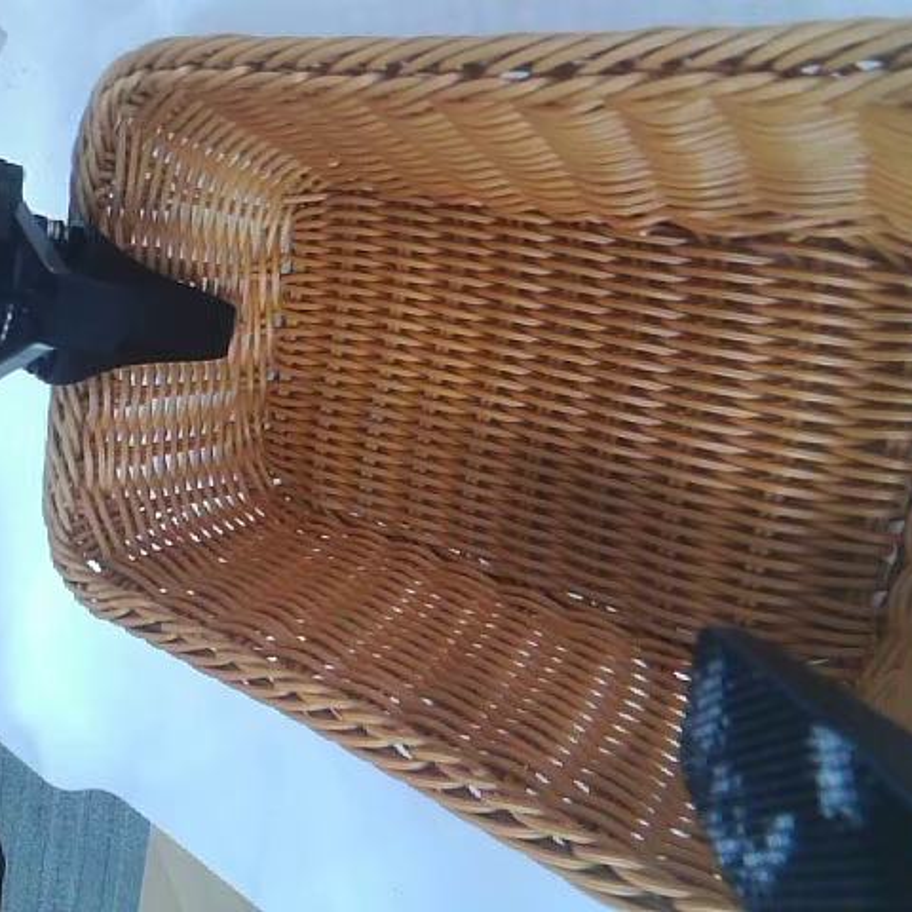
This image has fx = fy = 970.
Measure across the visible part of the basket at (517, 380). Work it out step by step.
Physical size ≈ 19.1 cm
Opposite edges: (489, 37), (489, 833)
Size in pixels = 833 − 37 = 796 px
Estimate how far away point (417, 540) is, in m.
0.343
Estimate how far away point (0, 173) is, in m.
0.298
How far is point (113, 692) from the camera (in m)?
0.451
